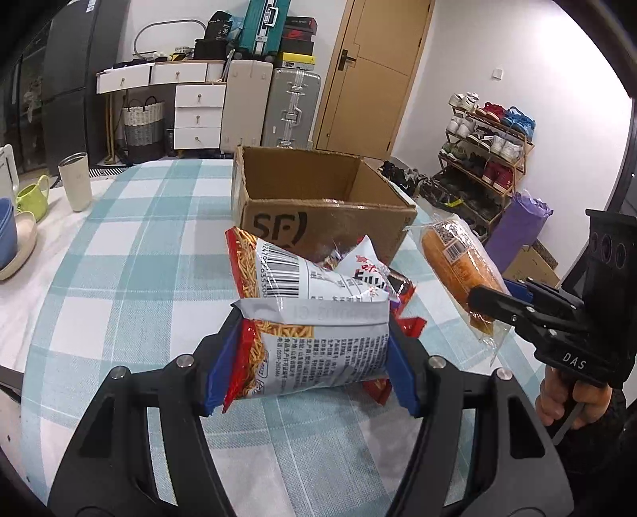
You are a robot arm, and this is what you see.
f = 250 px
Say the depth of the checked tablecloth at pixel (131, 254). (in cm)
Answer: ~34 centimeters
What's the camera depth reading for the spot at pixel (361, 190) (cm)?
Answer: ~50 centimeters
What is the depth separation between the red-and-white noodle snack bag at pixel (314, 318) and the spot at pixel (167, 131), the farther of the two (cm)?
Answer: ~177 centimeters
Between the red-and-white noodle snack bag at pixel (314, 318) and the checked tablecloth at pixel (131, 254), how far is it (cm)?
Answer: ~39 centimeters
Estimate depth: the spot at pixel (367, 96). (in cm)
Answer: ~291 centimeters
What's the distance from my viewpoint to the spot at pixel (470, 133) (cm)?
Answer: ~186 centimeters
